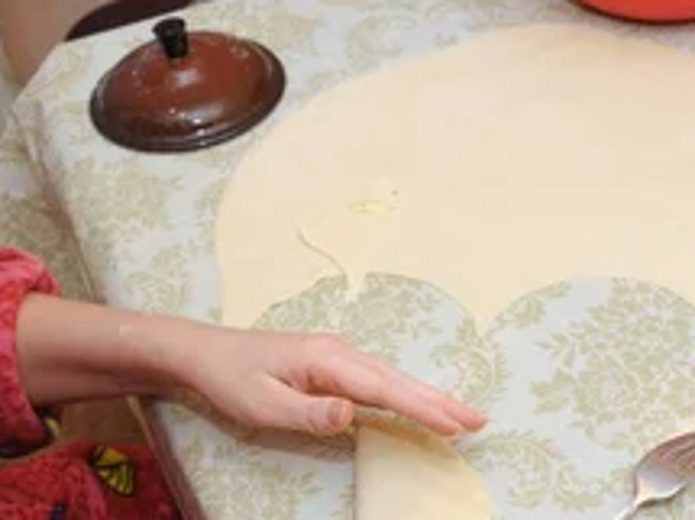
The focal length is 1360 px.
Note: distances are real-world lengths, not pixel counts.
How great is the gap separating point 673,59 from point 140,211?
16.8 inches

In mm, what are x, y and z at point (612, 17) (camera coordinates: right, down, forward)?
(220, -201, 1126)

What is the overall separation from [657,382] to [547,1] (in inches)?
17.9

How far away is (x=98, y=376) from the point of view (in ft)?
3.04

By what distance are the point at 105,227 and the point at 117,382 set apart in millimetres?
137

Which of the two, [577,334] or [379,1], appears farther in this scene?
[379,1]

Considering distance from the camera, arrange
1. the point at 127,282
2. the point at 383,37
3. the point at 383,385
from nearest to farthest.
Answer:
1. the point at 383,385
2. the point at 127,282
3. the point at 383,37

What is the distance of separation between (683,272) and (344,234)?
24cm

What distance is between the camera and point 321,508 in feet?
2.57

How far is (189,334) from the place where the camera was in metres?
0.87

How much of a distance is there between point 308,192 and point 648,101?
269 mm

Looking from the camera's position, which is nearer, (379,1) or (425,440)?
(425,440)

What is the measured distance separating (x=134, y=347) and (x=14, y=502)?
0.22 m

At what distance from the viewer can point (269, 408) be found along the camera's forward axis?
0.81 m

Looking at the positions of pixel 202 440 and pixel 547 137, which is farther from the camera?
pixel 547 137

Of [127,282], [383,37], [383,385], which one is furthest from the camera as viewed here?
[383,37]

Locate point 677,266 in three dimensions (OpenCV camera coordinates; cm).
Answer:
(22, 0, 89)

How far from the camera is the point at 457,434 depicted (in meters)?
0.78

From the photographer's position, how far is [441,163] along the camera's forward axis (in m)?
1.01

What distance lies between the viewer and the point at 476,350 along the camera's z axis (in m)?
0.86

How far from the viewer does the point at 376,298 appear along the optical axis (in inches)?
35.7

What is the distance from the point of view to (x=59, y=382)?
967 mm

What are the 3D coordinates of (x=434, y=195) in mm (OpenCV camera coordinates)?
(63, -46, 981)
